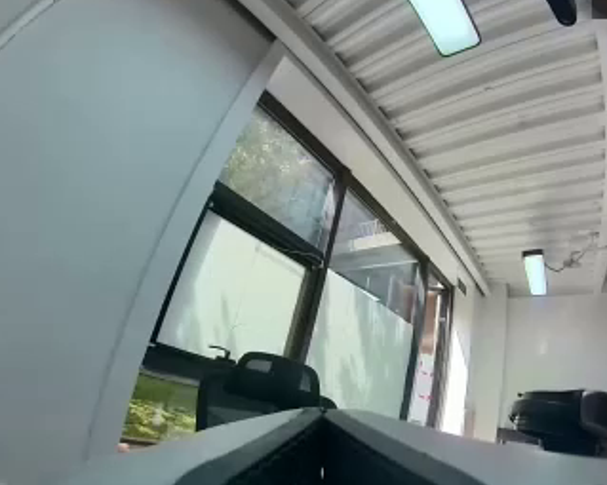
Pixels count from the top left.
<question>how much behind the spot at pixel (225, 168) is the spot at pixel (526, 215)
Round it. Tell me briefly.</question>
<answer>Roughly 0.8 m.</answer>
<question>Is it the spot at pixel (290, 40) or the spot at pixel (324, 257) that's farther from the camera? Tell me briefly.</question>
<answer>Farther: the spot at pixel (324, 257)</answer>
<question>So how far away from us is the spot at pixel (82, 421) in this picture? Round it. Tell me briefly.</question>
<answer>I'd say 0.7 m.</answer>
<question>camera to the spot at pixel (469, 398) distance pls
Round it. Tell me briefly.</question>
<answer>That's 2.9 m.</answer>
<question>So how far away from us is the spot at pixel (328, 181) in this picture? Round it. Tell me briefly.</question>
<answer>That's 2.1 m.</answer>
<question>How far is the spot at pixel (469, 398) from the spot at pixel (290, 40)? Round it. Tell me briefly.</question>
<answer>Approximately 4.0 m.</answer>
